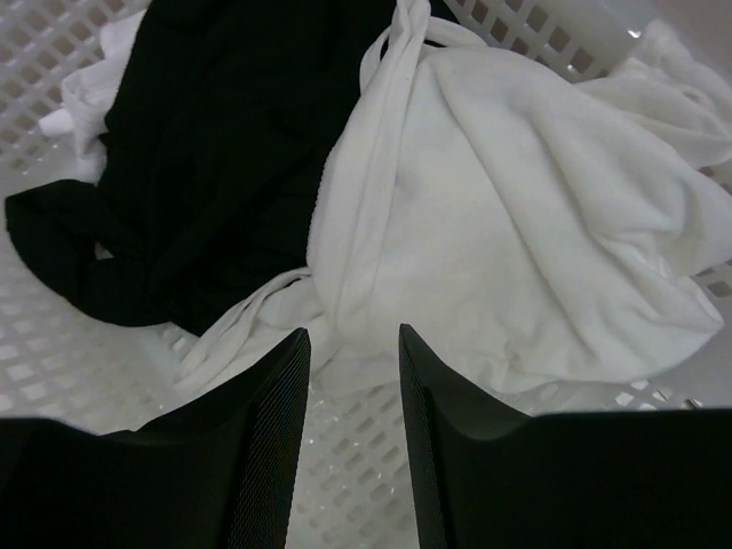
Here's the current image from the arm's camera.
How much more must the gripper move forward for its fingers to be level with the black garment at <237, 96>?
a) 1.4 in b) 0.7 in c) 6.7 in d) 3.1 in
d
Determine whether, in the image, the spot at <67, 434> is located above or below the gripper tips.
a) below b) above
a
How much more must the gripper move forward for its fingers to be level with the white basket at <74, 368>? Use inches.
0.6 in
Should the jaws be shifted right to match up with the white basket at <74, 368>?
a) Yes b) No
b
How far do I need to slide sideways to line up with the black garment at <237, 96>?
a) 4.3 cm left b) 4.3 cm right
a
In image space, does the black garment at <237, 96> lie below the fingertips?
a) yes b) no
b
